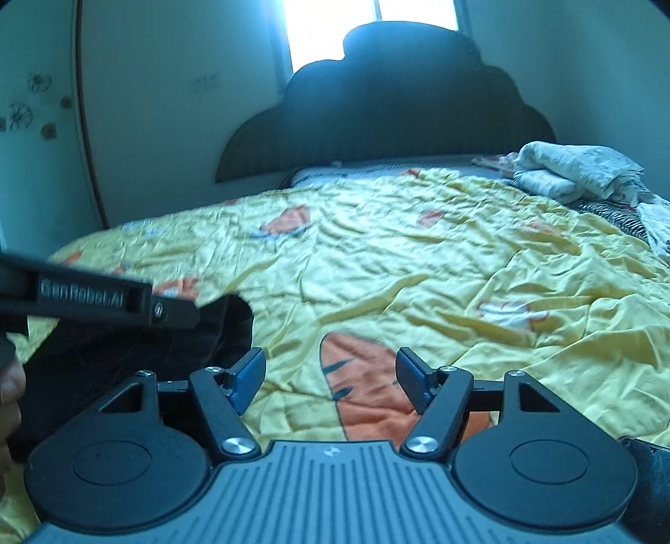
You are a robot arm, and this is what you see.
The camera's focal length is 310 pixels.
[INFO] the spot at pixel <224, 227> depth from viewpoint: 60 cm
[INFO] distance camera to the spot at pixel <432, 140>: 145 cm
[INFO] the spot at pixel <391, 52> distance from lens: 122 cm
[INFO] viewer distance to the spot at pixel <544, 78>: 133 cm
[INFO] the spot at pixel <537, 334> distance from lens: 22 cm
